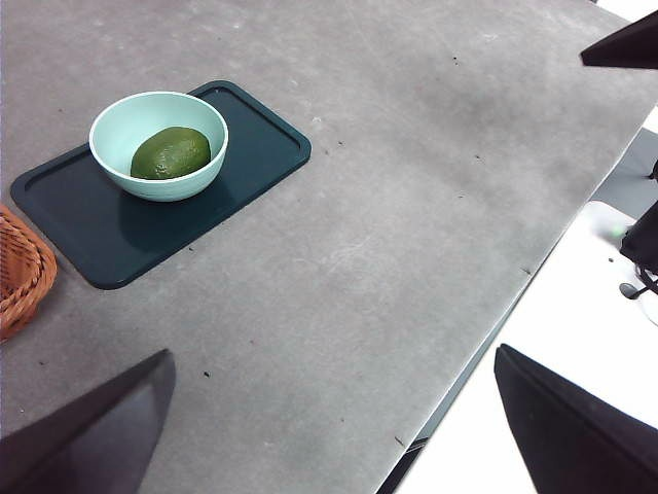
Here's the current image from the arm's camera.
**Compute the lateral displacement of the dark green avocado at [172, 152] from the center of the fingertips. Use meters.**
left by 0.153 m

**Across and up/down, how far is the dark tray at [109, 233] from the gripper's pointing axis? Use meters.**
left by 0.211 m, then down by 0.068 m

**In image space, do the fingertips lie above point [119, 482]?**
yes

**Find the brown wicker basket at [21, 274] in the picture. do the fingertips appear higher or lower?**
lower

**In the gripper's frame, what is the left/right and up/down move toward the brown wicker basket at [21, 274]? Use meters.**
left by 0.249 m, then down by 0.077 m

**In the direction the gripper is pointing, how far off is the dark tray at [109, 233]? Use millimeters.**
305 mm

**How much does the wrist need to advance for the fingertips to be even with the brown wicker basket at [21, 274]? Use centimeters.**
23.2 cm

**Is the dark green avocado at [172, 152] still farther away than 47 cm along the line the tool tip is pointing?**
no

